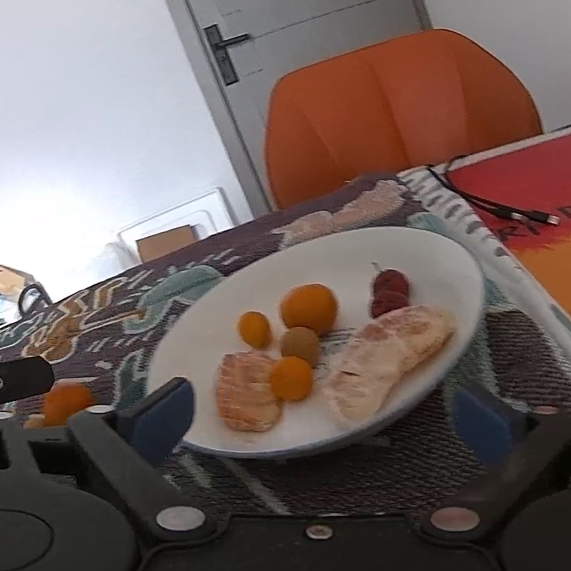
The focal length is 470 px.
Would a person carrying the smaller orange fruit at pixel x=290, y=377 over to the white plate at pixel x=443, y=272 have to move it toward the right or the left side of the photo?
Right
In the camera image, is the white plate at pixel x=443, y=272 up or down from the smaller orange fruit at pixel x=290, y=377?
Up
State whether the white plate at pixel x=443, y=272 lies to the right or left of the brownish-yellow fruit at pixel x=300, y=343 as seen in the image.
Right
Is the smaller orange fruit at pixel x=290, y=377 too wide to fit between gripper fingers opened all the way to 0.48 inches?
Yes
